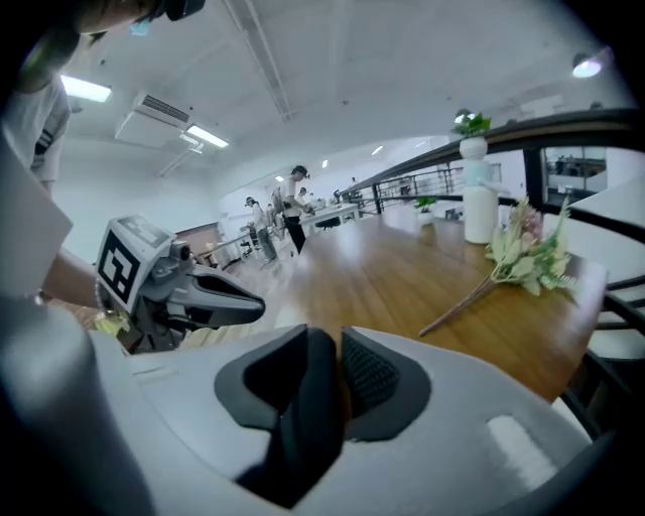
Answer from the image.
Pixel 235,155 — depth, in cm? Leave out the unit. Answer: 345
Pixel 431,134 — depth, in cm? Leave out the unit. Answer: 278
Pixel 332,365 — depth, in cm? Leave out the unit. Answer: 12
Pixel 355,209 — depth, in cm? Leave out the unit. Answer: 188
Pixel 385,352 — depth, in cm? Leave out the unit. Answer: 7
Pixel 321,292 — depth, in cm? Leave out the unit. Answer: 31
